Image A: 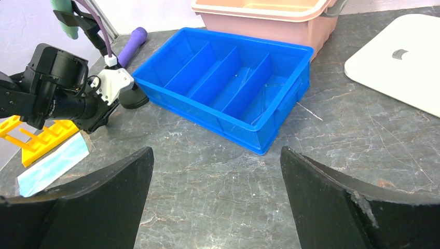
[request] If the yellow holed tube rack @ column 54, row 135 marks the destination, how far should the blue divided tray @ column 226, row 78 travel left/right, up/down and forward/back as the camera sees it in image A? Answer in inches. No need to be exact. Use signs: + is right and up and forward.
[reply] [-18, -5, +3]
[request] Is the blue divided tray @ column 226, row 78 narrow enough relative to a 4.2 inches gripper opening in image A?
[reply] no
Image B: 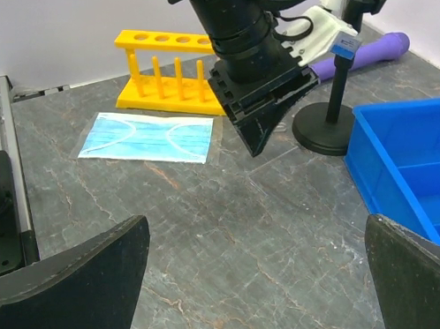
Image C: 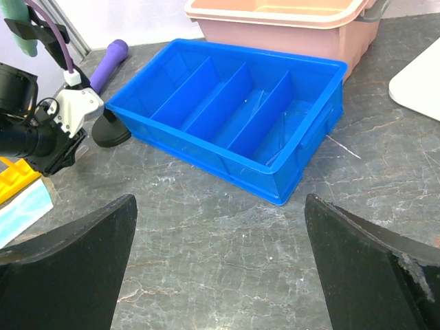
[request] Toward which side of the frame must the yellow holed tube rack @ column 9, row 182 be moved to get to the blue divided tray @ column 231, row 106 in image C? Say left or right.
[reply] right
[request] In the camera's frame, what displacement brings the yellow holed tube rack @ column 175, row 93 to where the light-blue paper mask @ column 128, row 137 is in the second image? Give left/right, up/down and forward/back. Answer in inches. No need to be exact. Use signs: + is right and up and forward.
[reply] [-2, -3, -2]
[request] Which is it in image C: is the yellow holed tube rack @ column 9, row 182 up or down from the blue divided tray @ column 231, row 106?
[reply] down
